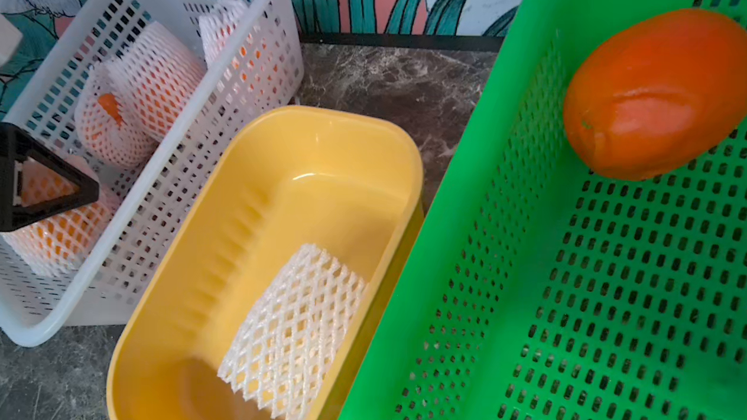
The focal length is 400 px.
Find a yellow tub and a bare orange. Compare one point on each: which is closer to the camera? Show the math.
Yellow tub: pixel (315, 150), depth ≈ 31.7 cm
Bare orange: pixel (661, 91), depth ≈ 18.6 cm
Comparison: 18.6 < 31.7
Closer: bare orange
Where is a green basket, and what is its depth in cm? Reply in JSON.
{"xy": [683, 394], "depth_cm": 19.5}
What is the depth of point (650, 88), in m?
0.188
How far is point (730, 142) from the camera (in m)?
0.224
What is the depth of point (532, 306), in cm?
23.6
